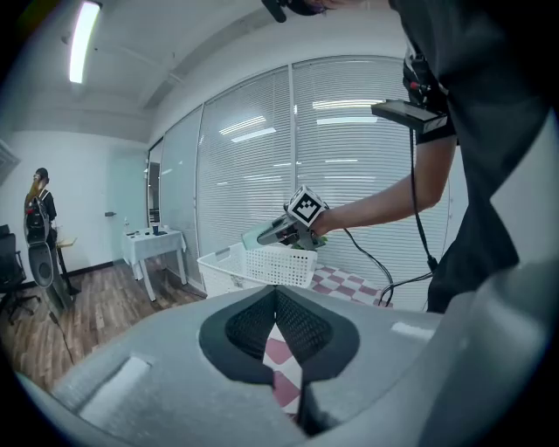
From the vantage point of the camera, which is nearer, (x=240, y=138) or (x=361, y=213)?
(x=361, y=213)

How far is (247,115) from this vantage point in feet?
3.27

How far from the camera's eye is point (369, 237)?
29.42 inches

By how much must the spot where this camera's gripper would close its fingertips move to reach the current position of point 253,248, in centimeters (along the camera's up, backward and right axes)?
(-2.5, -27.6, -7.9)

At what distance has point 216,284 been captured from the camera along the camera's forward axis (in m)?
0.37

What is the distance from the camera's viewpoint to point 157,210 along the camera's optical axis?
85.31 inches

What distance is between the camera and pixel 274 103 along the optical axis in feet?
2.90

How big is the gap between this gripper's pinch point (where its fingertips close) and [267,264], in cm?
48.0

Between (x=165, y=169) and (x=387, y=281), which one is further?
(x=165, y=169)

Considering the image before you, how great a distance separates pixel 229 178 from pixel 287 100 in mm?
832

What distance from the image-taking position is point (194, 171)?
1310 mm

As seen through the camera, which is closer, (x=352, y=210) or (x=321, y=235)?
(x=352, y=210)

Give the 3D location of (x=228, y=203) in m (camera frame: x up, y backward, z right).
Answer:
(0.169, -1.159, -0.448)

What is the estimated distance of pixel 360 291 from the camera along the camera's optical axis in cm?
53.5

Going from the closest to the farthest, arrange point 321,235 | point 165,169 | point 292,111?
point 321,235 < point 292,111 < point 165,169

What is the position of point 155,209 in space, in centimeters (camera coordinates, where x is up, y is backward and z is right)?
(27.6, -217.2, -253.1)

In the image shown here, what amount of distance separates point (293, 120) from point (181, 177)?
1505 mm

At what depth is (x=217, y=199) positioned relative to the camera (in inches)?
47.59

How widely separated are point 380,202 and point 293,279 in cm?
42.7

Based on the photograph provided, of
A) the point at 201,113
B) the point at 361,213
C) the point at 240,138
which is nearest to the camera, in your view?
the point at 361,213

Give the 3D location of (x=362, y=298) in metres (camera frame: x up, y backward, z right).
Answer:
(-0.339, -0.481, 0.380)

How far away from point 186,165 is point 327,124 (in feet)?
5.25

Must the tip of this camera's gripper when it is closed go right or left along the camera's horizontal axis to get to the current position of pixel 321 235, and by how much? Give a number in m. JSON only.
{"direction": "right", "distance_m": 0.114}

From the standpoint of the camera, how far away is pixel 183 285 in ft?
5.13

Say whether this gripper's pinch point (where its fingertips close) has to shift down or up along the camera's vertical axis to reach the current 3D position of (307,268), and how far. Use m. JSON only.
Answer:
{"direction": "down", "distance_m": 0.130}

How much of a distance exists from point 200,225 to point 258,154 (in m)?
0.99

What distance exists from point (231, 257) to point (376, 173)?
0.95 m
